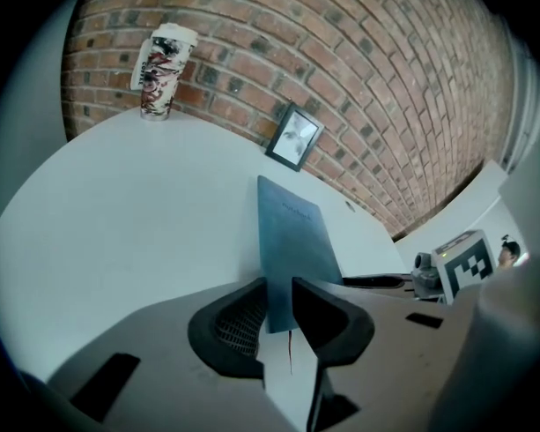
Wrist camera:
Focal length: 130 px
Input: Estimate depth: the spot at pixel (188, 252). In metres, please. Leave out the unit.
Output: 0.114
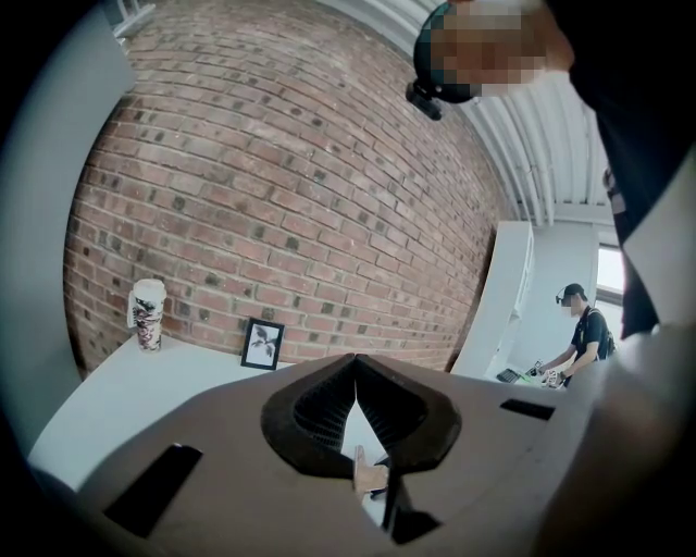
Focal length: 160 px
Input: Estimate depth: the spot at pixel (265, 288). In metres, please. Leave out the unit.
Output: 0.461
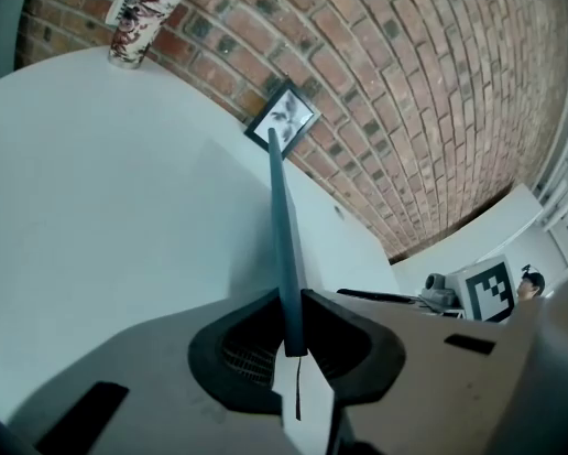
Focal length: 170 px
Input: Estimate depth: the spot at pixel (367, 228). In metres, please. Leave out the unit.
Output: 0.779
